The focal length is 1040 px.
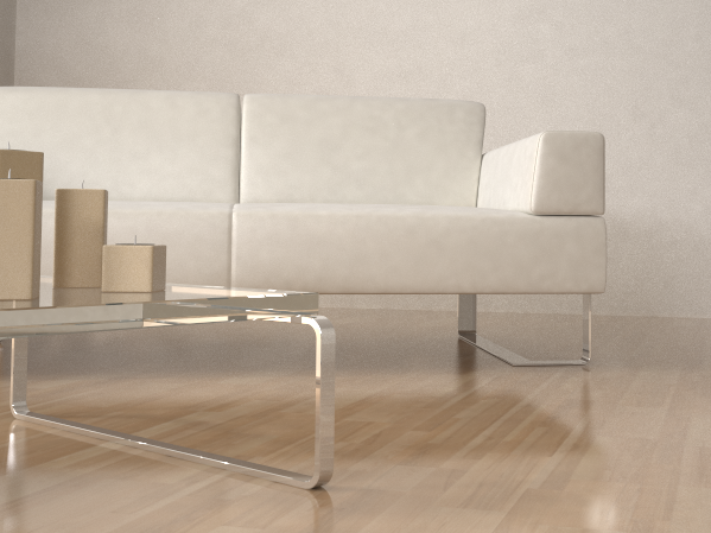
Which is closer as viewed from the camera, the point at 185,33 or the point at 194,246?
the point at 194,246

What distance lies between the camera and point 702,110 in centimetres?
403

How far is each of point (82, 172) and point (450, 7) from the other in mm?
2025

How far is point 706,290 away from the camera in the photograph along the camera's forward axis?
4.05 meters

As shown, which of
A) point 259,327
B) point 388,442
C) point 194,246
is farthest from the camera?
point 259,327

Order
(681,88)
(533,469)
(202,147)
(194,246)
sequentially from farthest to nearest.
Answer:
(681,88) → (202,147) → (194,246) → (533,469)

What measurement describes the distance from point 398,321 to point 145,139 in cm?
132

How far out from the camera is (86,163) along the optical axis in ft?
9.67

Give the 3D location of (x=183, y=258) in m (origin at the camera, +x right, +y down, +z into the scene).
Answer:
(-0.38, -0.02, 2.37)

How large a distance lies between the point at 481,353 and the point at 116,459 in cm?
148

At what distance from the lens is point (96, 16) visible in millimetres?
4973

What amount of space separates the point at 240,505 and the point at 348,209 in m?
1.21

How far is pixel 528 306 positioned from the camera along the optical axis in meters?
4.30

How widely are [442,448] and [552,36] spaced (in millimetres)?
2969

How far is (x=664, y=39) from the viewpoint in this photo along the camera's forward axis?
4.07 metres

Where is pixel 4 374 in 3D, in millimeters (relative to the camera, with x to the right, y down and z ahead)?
(-794, 240, 2476)

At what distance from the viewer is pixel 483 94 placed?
434 cm

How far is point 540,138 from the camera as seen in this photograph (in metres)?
2.44

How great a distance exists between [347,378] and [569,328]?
1443 mm

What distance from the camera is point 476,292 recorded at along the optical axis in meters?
2.44

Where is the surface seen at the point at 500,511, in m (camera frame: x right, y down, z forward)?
(0.17, 0.29, 1.26)

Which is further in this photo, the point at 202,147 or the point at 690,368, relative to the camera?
the point at 202,147

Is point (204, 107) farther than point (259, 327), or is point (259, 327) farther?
point (259, 327)
